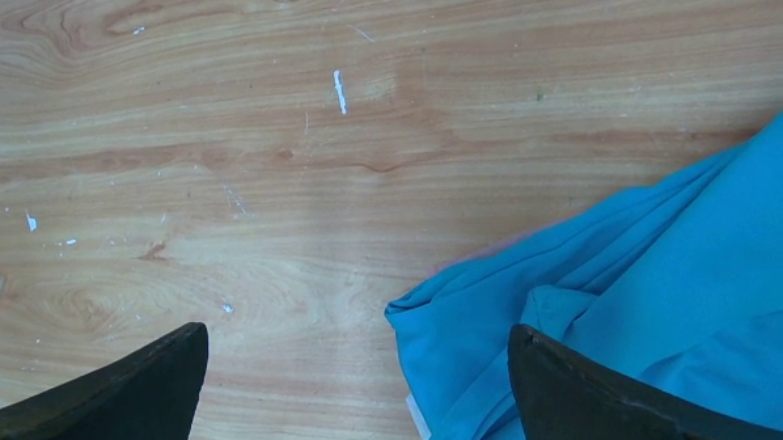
**Question:** Checking alignment with the cloth near 659,283: does the arm go left or right?
**Answer:** right

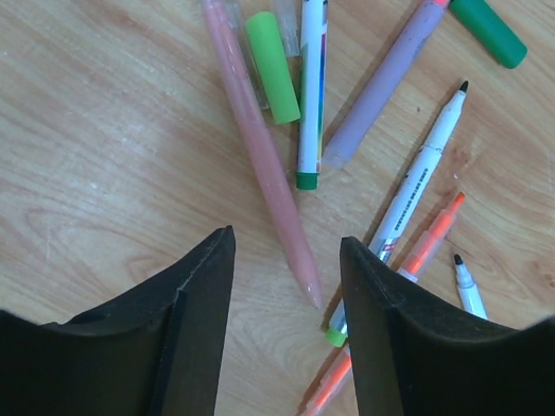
**Question:** Checking alignment with the green cap near 468,6: does the arm go left or right?
**Answer:** right

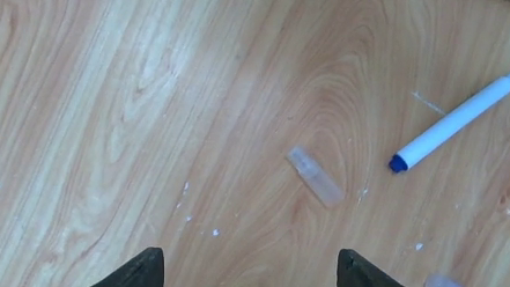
**Question:** Checking alignment with the blue-ended pen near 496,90: does the arm go left or right?
**Answer:** right

